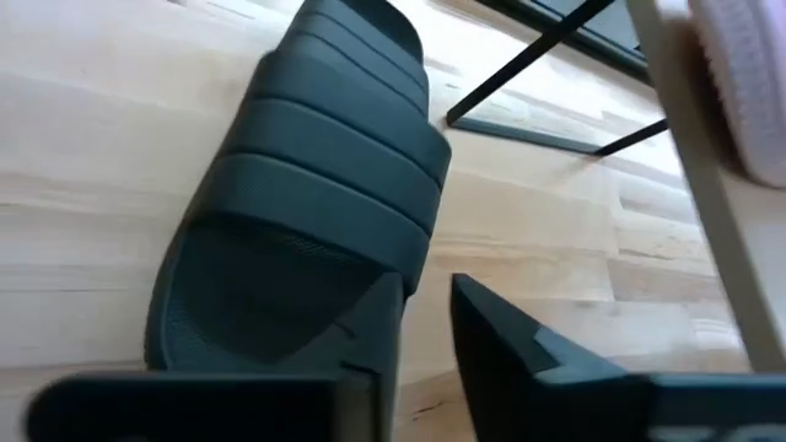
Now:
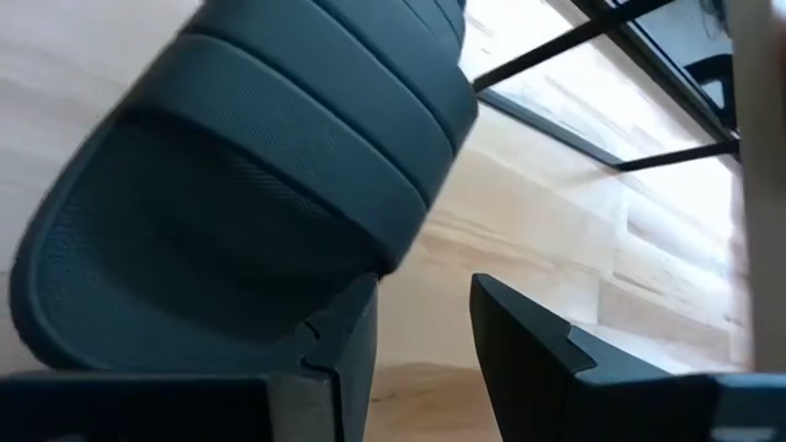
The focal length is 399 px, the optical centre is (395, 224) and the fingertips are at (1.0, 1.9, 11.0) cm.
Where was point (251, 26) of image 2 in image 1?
[267, 138]
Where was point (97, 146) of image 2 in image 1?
[180, 250]
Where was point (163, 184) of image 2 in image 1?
[230, 264]
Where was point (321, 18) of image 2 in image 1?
[316, 118]
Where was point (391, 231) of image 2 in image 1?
[403, 261]
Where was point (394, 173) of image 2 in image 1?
[397, 216]
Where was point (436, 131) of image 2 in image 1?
[422, 176]
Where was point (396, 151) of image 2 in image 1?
[394, 200]
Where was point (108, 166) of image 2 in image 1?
[191, 261]
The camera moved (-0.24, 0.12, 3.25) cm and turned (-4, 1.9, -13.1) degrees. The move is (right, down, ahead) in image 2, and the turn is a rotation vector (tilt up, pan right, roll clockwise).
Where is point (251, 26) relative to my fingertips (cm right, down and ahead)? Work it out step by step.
Same point in image 1: (267, 138)
Lens distortion: small
Corrected for the turn = (267, 138) rotated by (4, -1.9, 13.1) degrees = (276, 78)
Disparity in y = 78 - 26 = 52 px
Pixels from centre = 78 - 224 = -146 px
Depth = (focal length * move down - pixels from centre * move ahead) / disparity = (399 * 0.12 - (-146) * 3.25) / 52 = (47.88 - (-474.5)) / 52 = 522.38 / 52 = 10.0 cm
Right of the camera = (x - centre x) * depth / focal length = (251 - 395) * 10.0 / 399 = -3.6 cm
Down from the camera = (y - centre y) * depth / focal length = (26 - 224) * 10.0 / 399 = -5.0 cm
Offset = (right, down, depth) - fingertips = (-3.6, -5.0, 10.0) - (1.0, 1.9, 11.0) = (-4.6, -6.9, -1.0) cm
Between the fingers? no
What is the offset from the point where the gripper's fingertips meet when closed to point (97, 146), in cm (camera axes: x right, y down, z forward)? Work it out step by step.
Same point in image 1: (180, 250)
Lens distortion: small
Corrected for the turn = (180, 250) rotated by (4, -1.9, 13.1) degrees = (165, 171)
Disparity in x = 165 - 97 = 68 px
Pixels from centre = 165 - 395 = -230 px
Depth = (focal length * move right - pixels from centre * move ahead) / disparity = (399 * (-0.24) - (-230) * 3.25) / 68 = (-95.76 - (-747.5)) / 68 = 651.74 / 68 = 9.6 cm
Right of the camera = (x - centre x) * depth / focal length = (97 - 395) * 9.6 / 399 = -7.2 cm
Down from the camera = (y - centre y) * depth / focal length = (146 - 224) * 9.6 / 399 = -1.9 cm
Offset = (right, down, depth) - fingertips = (-7.2, -1.9, 9.6) - (1.0, 1.9, 11.0) = (-8.2, -3.8, -1.4) cm
Between the fingers? no
